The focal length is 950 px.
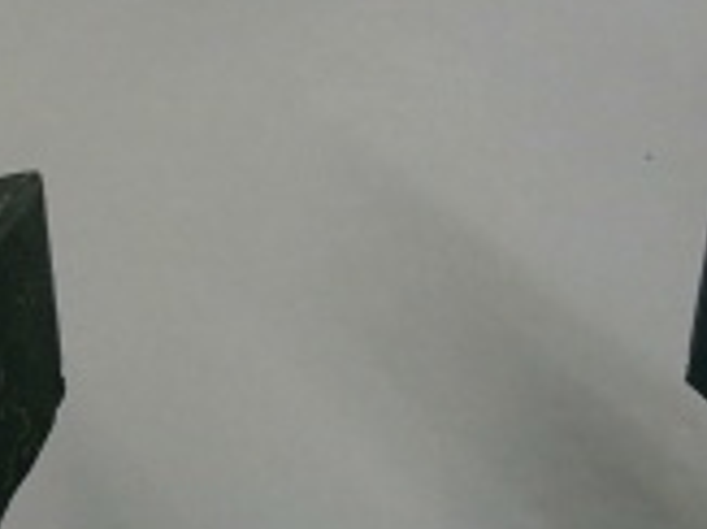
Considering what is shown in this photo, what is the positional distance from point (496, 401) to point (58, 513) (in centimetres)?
7.5

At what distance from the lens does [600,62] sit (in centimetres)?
17.0

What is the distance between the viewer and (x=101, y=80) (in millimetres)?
200

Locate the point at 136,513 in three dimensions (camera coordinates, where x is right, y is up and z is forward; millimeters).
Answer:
(-36, -41, 153)

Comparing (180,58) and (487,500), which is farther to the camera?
(180,58)

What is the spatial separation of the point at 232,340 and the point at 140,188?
0.041m

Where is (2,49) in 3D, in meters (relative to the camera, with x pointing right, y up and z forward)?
(-0.081, 0.050, 0.213)

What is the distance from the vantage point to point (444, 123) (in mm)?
172

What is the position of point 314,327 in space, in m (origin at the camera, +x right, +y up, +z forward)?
(-0.007, -0.011, 0.160)

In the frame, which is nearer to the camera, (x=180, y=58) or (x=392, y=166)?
(x=392, y=166)

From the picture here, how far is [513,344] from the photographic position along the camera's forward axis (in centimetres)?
15.0

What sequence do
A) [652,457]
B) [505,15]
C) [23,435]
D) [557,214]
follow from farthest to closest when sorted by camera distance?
1. [505,15]
2. [557,214]
3. [652,457]
4. [23,435]

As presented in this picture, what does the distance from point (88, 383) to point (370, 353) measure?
0.052 meters

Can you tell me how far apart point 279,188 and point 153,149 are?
0.030 metres

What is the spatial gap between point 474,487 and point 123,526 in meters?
0.057

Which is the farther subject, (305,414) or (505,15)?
(505,15)

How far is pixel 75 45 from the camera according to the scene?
0.208m

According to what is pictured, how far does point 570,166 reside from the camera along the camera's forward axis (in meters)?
0.162

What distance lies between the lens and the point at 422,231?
6.43 inches

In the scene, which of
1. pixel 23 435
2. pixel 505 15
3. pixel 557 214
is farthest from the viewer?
pixel 505 15

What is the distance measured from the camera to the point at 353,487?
14.6 centimetres

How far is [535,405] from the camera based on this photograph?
14.5 centimetres

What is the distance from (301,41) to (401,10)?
21mm
